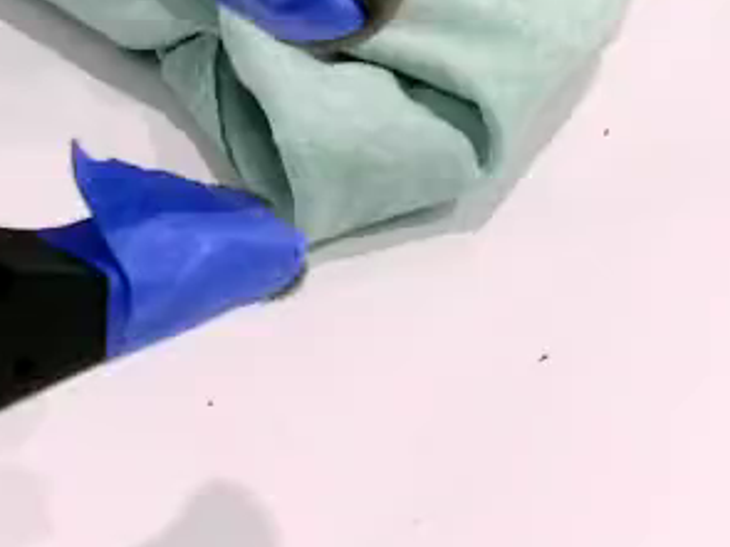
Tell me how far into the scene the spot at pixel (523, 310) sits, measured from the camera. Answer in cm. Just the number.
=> 18.3
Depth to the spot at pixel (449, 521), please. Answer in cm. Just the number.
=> 15.0
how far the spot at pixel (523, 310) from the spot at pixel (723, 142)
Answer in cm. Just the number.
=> 7.5
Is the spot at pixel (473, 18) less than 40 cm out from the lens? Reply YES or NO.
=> YES
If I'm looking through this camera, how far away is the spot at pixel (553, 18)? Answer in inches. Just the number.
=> 8.7
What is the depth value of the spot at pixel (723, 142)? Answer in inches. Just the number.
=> 8.8
